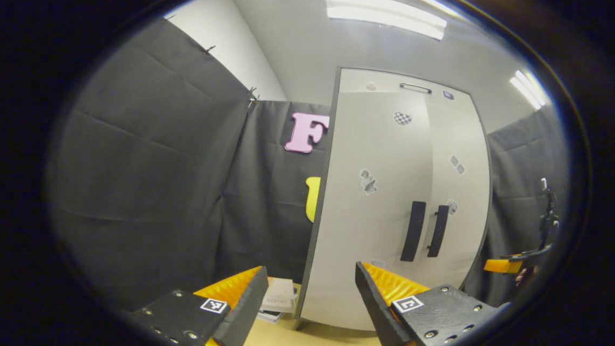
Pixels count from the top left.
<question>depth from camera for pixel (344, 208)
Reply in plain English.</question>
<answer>41.1cm or so.</answer>
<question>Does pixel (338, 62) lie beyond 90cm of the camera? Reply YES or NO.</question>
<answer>YES</answer>
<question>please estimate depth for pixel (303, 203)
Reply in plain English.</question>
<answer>It's 104.0cm away.</answer>
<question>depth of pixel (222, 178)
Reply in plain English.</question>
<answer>I'd estimate 100.5cm.</answer>
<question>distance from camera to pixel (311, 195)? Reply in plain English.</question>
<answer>Its depth is about 104.7cm.</answer>
